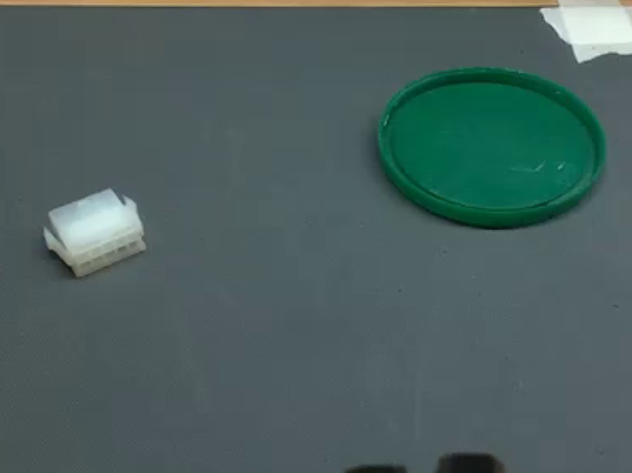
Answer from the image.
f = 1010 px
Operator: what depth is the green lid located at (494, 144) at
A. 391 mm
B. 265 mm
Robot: A.
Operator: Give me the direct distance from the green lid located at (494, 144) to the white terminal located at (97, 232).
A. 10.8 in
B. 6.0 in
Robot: B.
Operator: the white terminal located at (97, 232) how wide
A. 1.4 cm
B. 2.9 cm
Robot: B.
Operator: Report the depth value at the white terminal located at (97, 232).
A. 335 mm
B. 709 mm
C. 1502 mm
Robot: A.
